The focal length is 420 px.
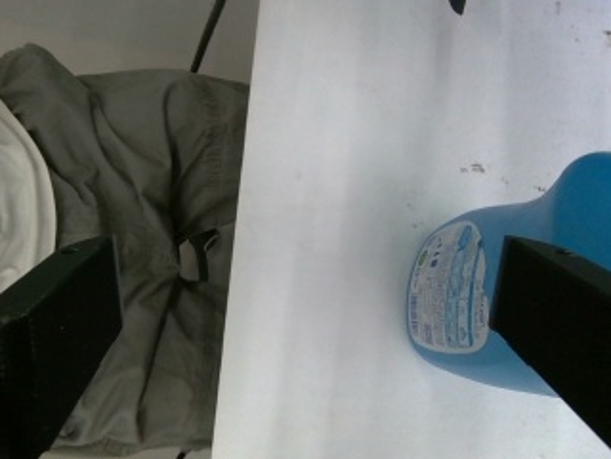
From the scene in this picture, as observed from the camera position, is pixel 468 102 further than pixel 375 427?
Yes

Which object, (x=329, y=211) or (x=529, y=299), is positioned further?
(x=329, y=211)

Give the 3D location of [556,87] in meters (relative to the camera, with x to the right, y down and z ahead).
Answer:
(0.179, -0.102, 0.314)

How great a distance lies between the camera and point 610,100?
1.026ft

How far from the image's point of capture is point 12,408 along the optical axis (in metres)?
0.056

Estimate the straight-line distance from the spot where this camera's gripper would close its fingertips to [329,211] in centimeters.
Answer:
18.0

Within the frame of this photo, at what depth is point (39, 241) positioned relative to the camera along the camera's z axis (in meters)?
0.358

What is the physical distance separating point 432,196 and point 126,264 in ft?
0.957

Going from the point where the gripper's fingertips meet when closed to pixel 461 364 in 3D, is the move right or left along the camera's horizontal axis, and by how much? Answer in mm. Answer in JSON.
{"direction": "right", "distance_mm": 76}

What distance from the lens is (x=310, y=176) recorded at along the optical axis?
29.5 centimetres

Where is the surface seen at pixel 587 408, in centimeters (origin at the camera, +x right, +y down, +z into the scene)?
(5.0, 3.2, 7.8)

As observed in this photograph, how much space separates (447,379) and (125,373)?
11.17 inches

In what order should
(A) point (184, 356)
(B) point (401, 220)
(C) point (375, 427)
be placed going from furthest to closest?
1. (A) point (184, 356)
2. (B) point (401, 220)
3. (C) point (375, 427)

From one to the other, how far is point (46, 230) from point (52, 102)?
0.117m

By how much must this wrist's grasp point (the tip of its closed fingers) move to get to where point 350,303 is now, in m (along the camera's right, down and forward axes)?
(0.031, 0.042, 0.167)

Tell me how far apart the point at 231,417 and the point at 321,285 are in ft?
0.337

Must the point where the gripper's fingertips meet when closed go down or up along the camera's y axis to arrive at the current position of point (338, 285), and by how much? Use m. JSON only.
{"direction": "down", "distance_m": 0.031}

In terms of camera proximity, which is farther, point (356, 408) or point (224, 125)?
point (224, 125)

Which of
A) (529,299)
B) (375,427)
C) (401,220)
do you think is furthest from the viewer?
(401,220)

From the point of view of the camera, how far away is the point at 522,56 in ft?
1.041

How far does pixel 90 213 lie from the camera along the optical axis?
0.388m

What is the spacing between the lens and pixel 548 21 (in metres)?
0.323

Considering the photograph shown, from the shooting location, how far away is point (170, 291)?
1.303 feet

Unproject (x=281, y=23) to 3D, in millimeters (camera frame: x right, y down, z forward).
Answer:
(-19, -158, 317)

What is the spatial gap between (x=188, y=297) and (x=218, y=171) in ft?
0.413

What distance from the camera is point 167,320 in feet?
1.290

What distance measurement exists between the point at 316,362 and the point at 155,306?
19.7 cm
